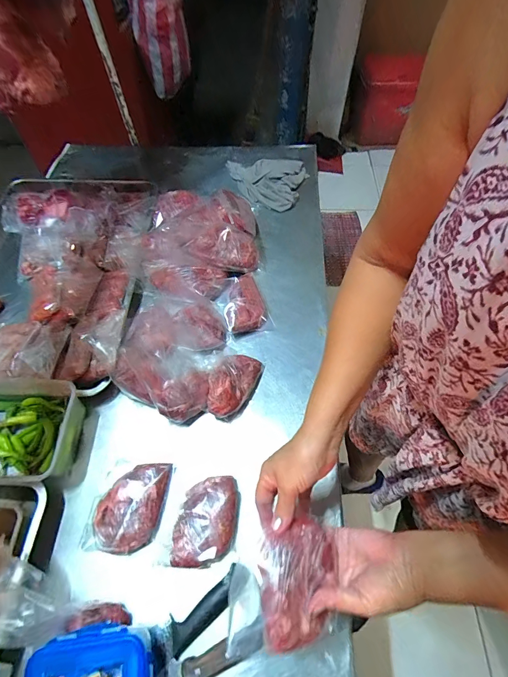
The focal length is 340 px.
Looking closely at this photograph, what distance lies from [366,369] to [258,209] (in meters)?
0.60

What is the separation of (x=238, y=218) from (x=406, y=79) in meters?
1.84

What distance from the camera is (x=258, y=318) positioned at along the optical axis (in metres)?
0.68

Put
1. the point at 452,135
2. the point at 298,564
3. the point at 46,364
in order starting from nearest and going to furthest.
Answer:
the point at 452,135 < the point at 298,564 < the point at 46,364

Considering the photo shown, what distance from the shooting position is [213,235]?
0.71m

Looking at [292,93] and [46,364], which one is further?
[292,93]

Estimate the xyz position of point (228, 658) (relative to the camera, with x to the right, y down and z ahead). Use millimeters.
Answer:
(-32, 407, 437)

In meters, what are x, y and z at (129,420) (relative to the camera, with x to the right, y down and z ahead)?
(-0.277, 0.182, 0.762)

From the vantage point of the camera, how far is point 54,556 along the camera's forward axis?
1.690ft

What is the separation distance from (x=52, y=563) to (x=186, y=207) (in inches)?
28.97

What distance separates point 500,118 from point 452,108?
0.04 meters

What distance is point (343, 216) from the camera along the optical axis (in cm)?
173.1

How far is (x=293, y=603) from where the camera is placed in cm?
36.0

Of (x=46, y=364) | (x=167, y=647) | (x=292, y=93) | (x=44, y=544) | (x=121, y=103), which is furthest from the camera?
(x=292, y=93)

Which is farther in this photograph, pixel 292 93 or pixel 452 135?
pixel 292 93

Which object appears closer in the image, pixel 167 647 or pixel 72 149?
pixel 167 647

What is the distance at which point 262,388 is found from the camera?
640mm

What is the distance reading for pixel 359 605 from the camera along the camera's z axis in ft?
1.14

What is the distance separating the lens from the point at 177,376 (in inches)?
23.78

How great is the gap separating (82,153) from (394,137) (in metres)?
1.83

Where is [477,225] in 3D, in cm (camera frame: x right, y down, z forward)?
(13.4, -6.8, 20.5)

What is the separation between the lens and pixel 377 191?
5.972 ft

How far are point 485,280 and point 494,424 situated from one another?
0.10 m
